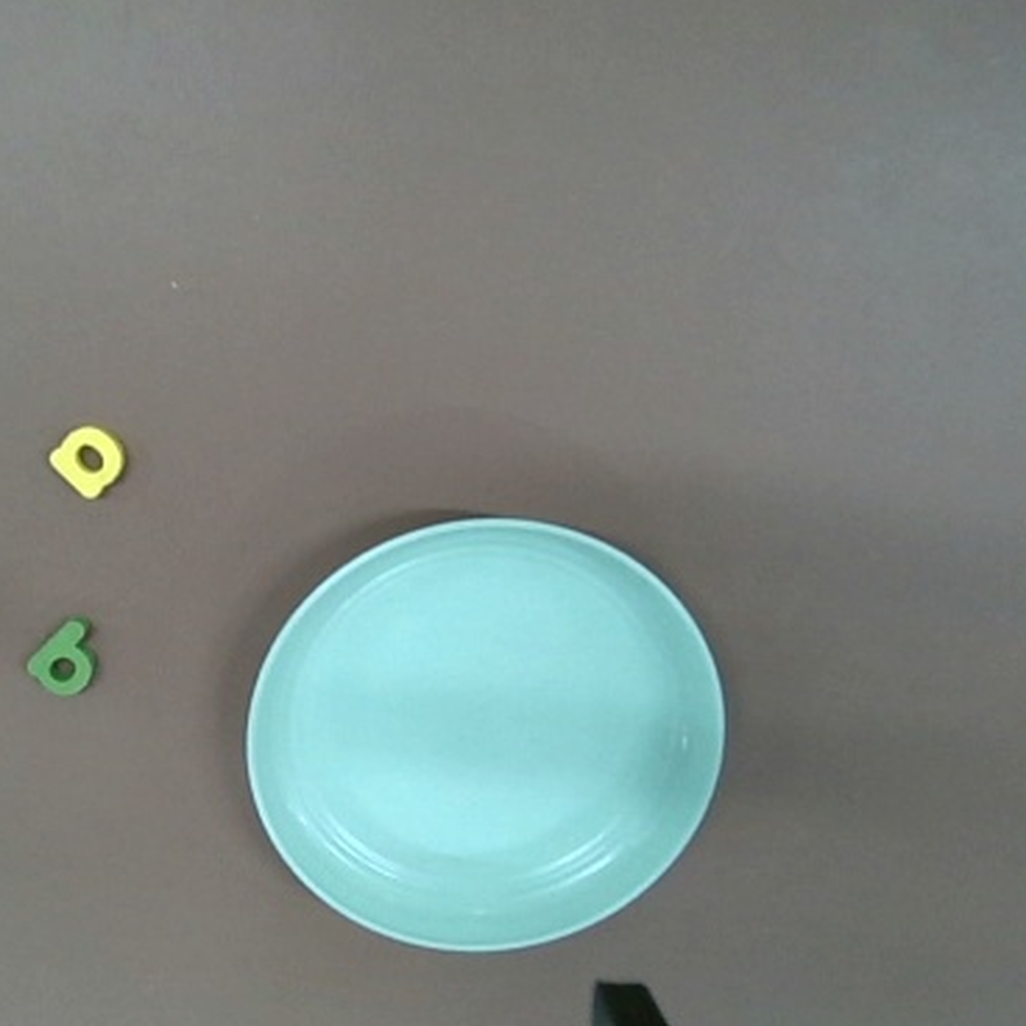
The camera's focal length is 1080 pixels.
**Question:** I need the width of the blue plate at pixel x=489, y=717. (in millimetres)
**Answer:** 196 millimetres.

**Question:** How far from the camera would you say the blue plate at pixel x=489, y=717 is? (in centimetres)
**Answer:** 46.7 centimetres.

